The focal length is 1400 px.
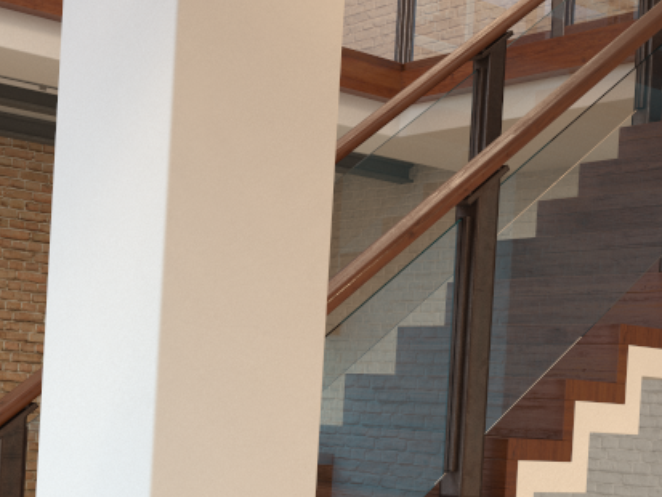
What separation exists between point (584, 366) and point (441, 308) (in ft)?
2.57

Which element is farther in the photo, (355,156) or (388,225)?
(355,156)

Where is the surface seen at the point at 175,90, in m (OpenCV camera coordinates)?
(-0.31, -0.31, 2.84)

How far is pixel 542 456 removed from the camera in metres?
4.25

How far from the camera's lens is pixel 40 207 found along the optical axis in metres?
10.3

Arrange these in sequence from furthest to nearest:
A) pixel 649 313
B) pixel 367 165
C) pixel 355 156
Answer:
pixel 355 156
pixel 367 165
pixel 649 313

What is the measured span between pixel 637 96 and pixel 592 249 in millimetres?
541

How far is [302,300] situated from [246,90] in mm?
458

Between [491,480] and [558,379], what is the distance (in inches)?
16.0

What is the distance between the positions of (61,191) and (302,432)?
756 mm

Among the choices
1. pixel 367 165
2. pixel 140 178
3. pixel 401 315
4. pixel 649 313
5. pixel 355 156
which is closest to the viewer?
pixel 140 178

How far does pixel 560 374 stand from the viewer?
15.3ft

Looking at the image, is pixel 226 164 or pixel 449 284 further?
pixel 449 284

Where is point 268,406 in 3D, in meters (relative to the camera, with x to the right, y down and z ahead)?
(-0.13, 0.34, 2.96)

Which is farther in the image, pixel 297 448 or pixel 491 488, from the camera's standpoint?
pixel 491 488

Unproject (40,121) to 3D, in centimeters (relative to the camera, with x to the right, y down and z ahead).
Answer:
(-197, -86, 956)

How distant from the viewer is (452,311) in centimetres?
408

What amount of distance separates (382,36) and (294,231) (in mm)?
5807

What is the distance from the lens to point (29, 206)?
10.3 m

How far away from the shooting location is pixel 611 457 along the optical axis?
29.6 feet

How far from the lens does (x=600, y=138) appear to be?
4559 millimetres

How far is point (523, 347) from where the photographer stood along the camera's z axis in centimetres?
428

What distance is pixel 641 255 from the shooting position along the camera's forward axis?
4.69 meters
